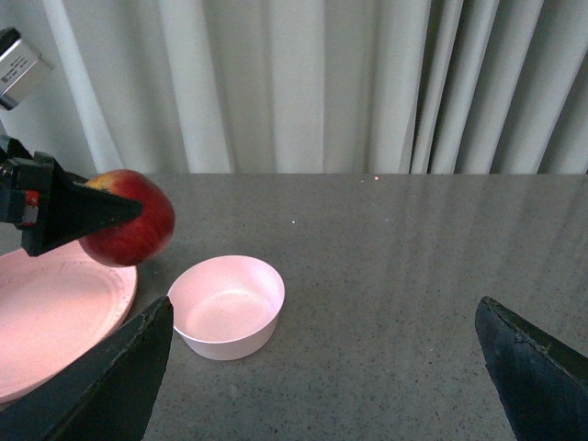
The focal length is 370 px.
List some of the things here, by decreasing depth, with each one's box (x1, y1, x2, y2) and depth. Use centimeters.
- white curtain: [0, 0, 588, 175]; 59.6 cm
- pink plate: [0, 242, 137, 403]; 42.2 cm
- pink bowl: [168, 255, 285, 360]; 41.9 cm

